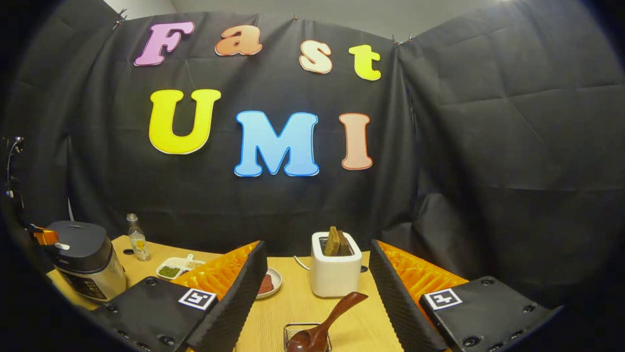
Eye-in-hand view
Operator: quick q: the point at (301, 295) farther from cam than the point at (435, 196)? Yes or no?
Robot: no
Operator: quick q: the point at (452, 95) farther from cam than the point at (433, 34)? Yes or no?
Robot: no
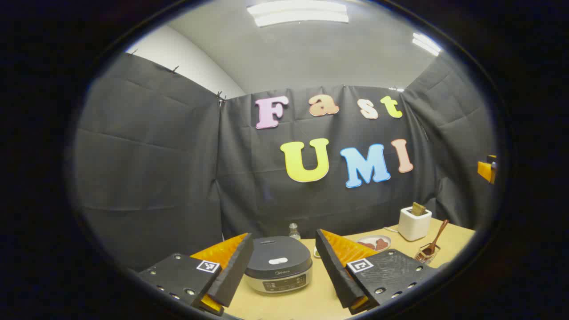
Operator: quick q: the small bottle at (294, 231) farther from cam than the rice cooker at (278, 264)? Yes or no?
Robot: yes
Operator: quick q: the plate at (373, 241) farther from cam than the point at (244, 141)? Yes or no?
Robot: no
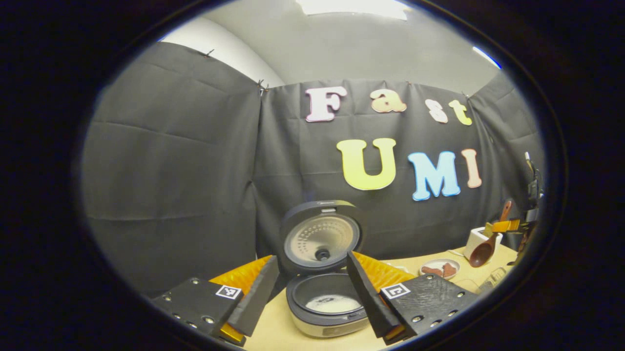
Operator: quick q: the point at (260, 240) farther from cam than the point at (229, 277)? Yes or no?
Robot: yes
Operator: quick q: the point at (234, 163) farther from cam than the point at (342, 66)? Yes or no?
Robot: no
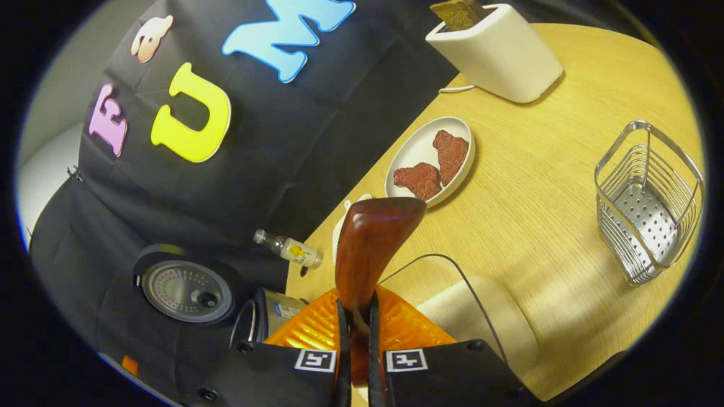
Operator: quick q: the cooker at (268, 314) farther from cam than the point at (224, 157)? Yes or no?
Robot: no
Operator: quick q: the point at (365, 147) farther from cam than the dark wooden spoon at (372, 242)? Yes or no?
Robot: yes
